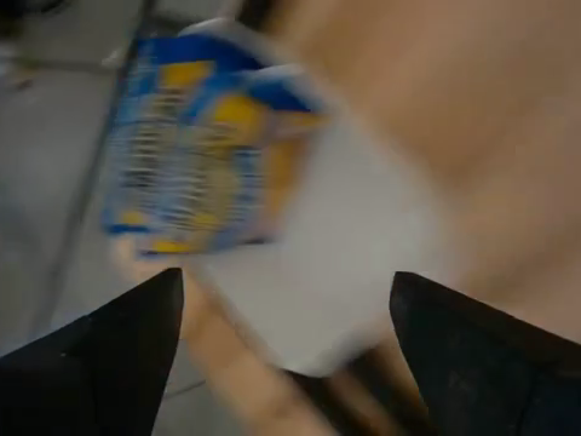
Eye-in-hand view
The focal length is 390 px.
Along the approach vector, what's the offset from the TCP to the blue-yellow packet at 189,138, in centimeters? 12.2
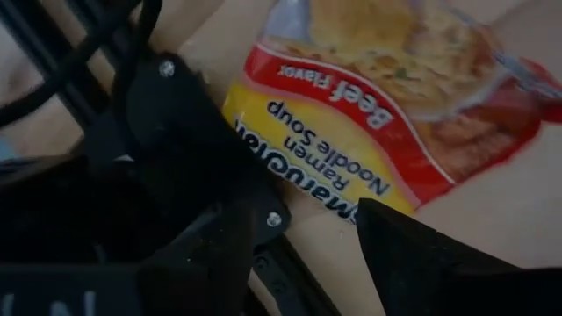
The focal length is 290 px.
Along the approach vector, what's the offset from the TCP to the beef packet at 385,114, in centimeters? 2.2
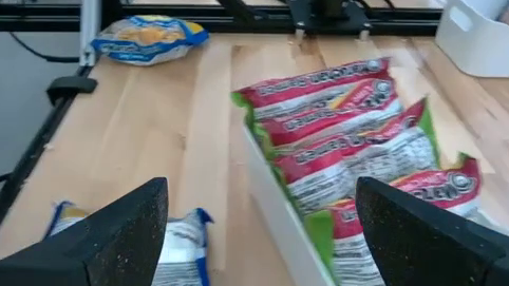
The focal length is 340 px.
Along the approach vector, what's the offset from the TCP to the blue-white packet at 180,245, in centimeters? 9.6
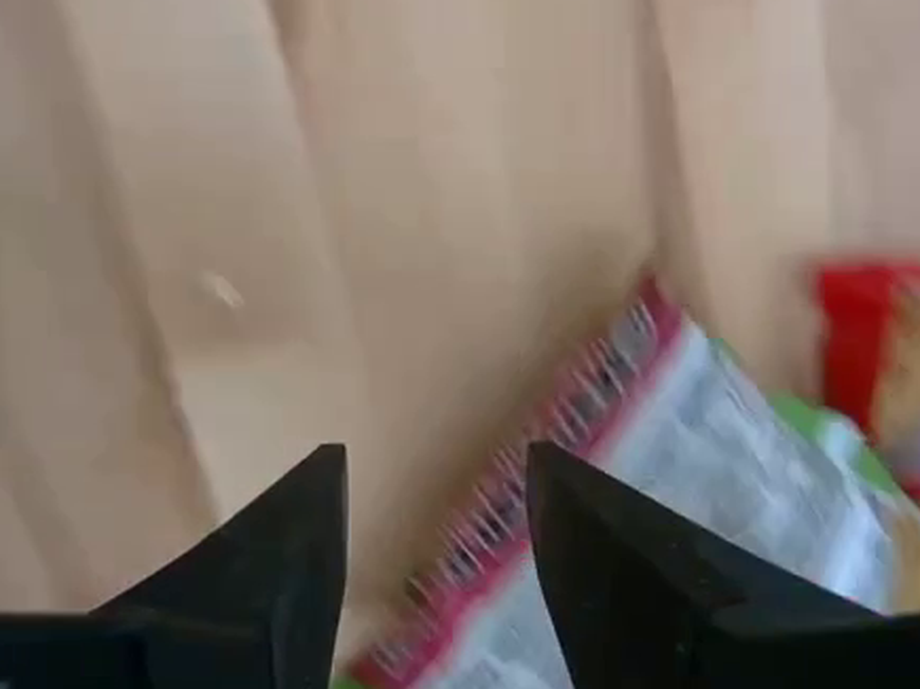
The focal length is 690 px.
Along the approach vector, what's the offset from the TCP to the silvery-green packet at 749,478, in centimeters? 4.9
